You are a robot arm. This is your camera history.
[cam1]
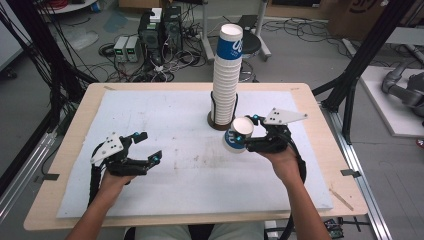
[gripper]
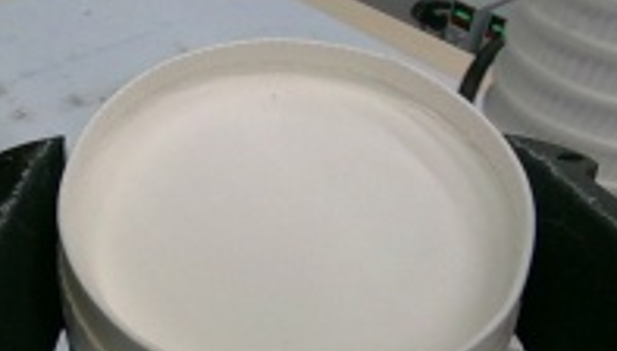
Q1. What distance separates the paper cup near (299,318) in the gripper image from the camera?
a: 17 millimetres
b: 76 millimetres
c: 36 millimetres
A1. b

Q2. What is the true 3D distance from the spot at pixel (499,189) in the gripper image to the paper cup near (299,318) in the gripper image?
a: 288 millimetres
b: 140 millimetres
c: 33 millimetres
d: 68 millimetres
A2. c

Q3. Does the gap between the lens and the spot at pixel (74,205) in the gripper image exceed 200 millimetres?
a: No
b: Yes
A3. a

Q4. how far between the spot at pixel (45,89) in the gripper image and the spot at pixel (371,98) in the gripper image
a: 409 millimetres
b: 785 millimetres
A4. a

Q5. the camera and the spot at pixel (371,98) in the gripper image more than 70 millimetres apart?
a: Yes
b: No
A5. a

